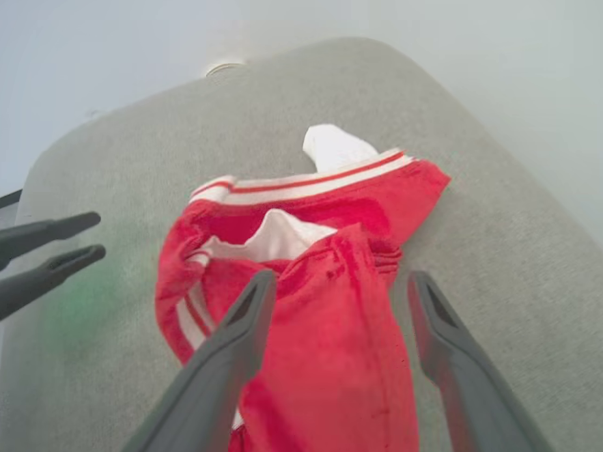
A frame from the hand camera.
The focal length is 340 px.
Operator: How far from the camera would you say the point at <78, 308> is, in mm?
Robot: Its depth is about 316 mm.
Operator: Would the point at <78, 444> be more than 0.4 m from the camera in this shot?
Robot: No
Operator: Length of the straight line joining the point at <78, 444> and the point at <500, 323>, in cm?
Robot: About 30.4 cm, straight-line.
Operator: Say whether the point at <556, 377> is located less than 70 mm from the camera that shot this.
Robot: No
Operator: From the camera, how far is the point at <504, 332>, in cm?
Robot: Roughly 20.2 cm.
